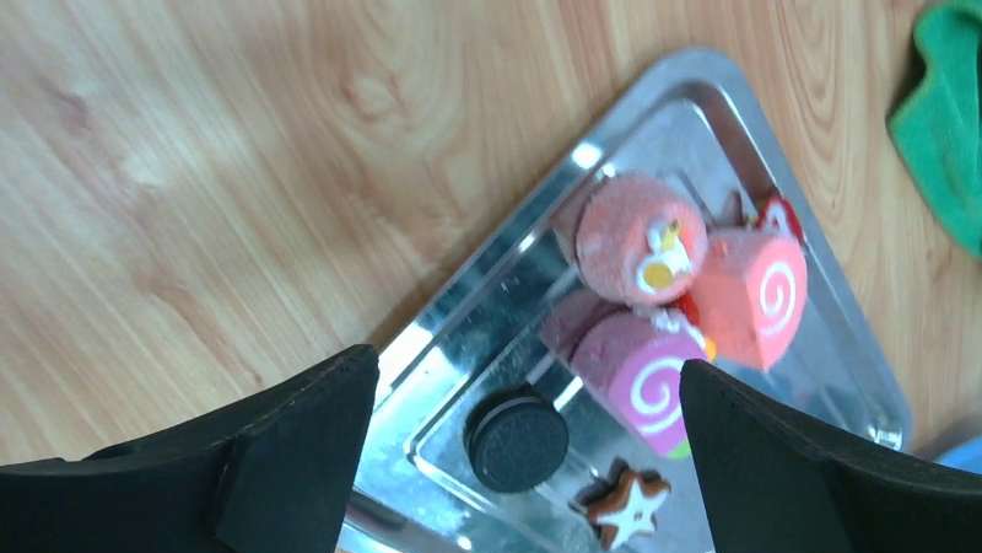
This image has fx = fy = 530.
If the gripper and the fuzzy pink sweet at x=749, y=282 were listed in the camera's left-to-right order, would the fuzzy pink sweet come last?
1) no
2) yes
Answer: 2)
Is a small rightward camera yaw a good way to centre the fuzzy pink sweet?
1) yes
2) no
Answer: 1)
